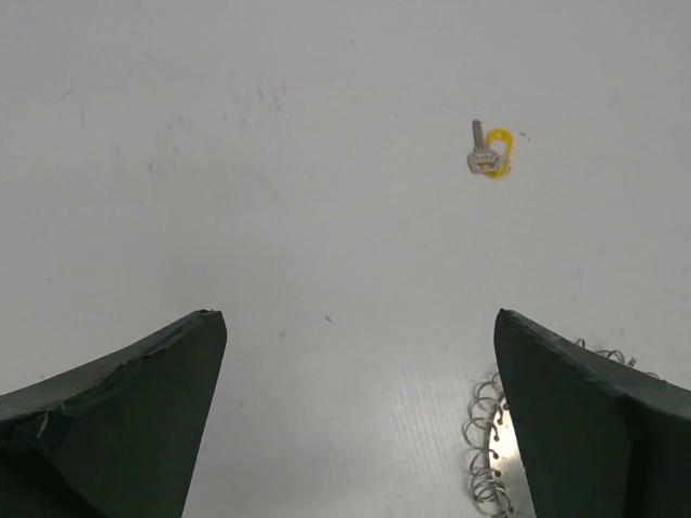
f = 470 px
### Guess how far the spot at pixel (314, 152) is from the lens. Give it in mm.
398 mm

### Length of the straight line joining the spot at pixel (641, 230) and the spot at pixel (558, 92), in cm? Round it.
15 cm

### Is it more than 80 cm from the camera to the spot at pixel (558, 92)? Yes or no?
no

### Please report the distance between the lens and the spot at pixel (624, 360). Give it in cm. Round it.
34 cm

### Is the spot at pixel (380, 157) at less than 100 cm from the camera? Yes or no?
yes

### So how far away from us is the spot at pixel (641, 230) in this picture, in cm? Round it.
38 cm

